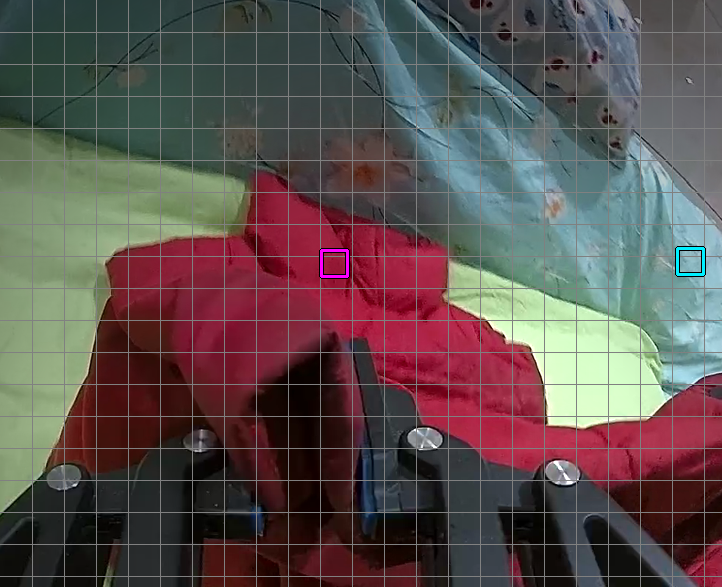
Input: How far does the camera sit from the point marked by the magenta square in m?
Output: 0.475 m
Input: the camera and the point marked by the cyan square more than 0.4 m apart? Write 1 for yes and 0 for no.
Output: 1
